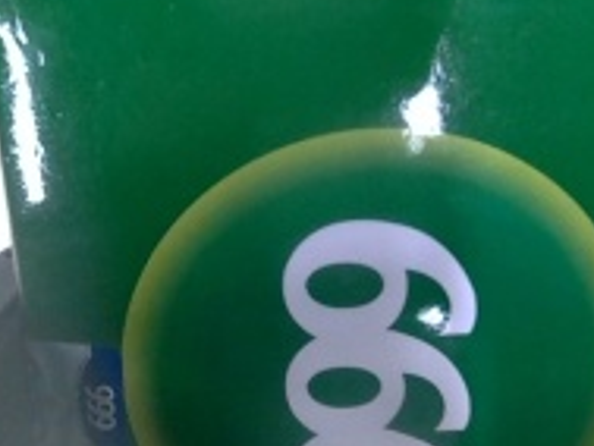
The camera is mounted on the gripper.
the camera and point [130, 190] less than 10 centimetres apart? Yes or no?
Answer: Yes.
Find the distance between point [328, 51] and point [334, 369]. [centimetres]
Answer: 3 centimetres.
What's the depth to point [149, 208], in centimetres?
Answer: 7 centimetres.
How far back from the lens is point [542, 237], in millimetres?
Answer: 70 millimetres.
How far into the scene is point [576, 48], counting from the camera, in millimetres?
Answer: 65 millimetres.
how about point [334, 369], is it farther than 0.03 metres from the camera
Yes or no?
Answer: Yes.
